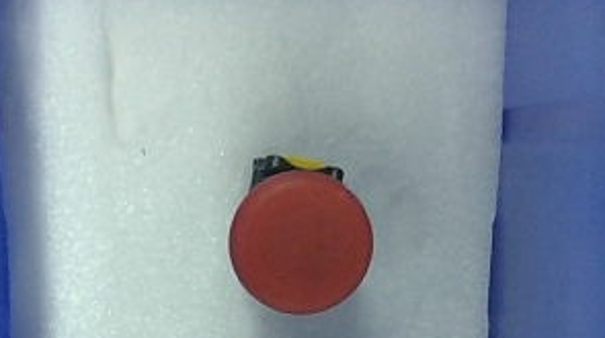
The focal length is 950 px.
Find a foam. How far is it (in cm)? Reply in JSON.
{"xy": [154, 68], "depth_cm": 31.4}
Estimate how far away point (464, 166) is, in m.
0.317
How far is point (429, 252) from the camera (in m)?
0.321
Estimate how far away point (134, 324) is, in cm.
32.7
